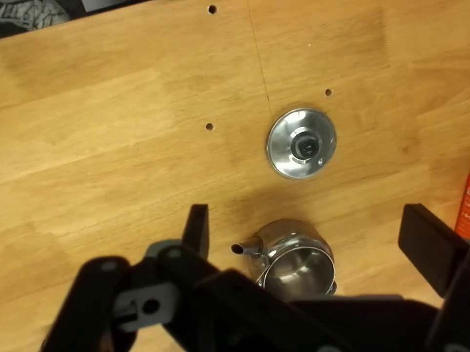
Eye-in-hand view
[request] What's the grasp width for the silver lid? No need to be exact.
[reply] Just about 10 cm.
